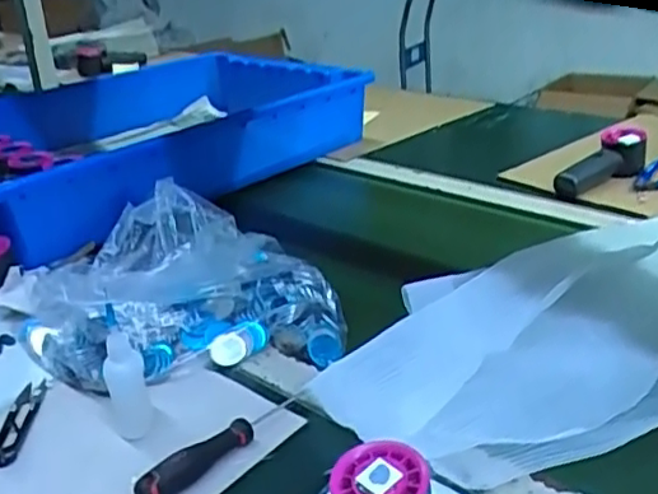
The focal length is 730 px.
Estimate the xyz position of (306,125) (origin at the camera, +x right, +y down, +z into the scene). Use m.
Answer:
(-0.033, -0.175, 1.053)

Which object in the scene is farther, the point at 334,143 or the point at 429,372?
the point at 334,143

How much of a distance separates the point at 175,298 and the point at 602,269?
37.3 centimetres

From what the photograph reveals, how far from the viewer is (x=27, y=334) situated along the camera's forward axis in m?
0.69

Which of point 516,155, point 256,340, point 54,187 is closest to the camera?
point 256,340

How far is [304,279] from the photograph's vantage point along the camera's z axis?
695 millimetres

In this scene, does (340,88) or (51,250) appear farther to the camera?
(340,88)

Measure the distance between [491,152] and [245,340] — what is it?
0.77 metres

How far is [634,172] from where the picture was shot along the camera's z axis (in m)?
0.96

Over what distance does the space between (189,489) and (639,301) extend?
0.39m

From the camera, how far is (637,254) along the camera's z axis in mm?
642

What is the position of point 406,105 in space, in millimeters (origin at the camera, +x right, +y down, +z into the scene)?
(138, -253, 1299)

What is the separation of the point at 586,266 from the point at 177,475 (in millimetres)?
368

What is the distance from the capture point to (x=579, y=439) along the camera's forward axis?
0.51 m

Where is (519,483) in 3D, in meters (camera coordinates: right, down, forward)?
(0.125, 0.154, 0.475)

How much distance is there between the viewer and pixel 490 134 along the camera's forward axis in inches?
49.75

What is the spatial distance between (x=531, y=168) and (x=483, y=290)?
1.379 feet

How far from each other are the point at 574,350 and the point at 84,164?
549 mm

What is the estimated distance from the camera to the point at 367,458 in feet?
1.44

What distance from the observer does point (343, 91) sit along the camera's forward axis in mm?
1100

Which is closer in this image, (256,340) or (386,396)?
(386,396)

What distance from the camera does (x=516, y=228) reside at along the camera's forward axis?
923mm

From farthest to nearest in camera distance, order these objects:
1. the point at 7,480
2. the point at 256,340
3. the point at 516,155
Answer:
the point at 516,155 > the point at 256,340 > the point at 7,480
